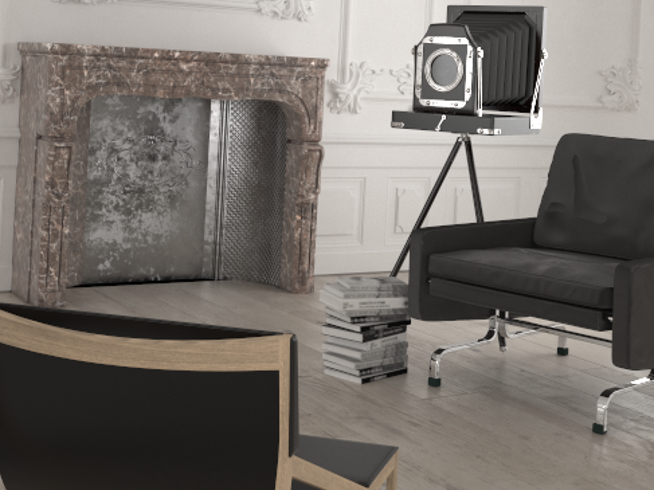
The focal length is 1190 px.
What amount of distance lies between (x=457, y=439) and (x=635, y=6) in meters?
4.78

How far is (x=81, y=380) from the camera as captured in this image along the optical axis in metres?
1.97

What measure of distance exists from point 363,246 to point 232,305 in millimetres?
1302

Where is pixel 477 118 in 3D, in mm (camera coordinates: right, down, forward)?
(644, -537, 5052)

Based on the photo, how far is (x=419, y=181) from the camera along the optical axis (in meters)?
7.18

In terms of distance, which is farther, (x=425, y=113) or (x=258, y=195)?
(x=258, y=195)

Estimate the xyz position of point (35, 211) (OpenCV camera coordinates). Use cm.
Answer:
(-138, -16, 568)

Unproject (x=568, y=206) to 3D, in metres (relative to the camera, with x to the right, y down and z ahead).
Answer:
(1.00, -0.16, 4.92)

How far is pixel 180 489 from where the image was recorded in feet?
6.57

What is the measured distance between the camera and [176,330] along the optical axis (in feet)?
6.22

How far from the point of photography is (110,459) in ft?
6.59

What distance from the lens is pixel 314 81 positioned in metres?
6.18

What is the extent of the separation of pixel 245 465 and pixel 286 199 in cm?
446

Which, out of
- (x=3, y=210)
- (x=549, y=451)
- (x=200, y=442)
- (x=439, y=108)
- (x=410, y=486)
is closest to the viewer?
(x=200, y=442)

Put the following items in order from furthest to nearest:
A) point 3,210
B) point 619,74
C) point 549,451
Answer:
1. point 619,74
2. point 3,210
3. point 549,451

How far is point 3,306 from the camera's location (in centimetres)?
197

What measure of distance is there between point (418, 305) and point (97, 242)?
234 centimetres

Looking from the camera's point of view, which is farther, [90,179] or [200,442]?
[90,179]

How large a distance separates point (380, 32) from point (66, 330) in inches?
206

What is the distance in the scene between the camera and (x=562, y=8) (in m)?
7.55

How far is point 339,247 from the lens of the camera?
6953 millimetres

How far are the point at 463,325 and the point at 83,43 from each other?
2.37 m
